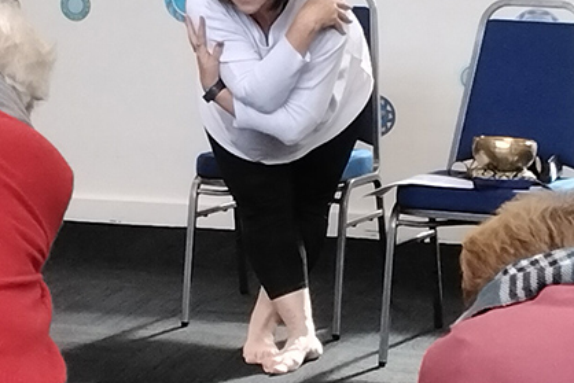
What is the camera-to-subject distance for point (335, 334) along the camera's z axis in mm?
3941

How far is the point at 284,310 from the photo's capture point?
3763 millimetres

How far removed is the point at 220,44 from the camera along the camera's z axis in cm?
370

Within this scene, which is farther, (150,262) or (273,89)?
(150,262)

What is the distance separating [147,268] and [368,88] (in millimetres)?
1161

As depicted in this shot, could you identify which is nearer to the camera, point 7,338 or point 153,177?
point 7,338

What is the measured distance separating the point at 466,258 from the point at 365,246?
9.19 feet

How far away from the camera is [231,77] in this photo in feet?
12.0

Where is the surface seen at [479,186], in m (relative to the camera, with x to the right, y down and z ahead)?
(0.45, -0.01, 3.70)

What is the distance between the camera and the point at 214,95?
3.70 m

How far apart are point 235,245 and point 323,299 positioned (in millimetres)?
435

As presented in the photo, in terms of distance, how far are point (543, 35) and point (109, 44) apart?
149 cm

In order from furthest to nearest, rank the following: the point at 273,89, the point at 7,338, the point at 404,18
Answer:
1. the point at 404,18
2. the point at 273,89
3. the point at 7,338

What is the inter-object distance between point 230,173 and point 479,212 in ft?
1.98

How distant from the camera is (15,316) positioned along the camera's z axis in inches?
76.3

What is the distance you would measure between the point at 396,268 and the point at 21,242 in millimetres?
2673

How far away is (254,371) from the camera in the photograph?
370 centimetres

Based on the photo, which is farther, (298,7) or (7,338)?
(298,7)

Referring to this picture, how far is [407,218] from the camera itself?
3.83 metres

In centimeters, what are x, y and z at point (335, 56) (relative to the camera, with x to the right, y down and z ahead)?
(11, -32, 368)

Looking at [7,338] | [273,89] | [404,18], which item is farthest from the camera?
[404,18]

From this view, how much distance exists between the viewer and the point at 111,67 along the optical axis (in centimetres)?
484

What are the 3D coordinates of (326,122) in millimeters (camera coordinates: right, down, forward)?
(93, -164, 3743)
